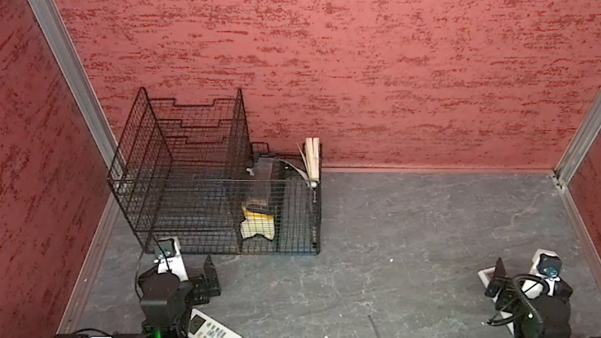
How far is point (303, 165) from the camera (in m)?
0.960
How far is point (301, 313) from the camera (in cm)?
97.0
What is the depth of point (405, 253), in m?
1.075
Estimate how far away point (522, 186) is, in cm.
122.9
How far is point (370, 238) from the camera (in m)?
1.102
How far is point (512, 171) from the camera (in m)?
1.274
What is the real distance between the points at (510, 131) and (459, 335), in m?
0.550
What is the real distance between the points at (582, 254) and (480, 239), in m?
0.237
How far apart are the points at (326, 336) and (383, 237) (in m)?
0.285
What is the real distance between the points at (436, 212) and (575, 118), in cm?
41.1
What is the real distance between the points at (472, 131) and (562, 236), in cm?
33.4
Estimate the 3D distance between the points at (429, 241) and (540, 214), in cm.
30.9
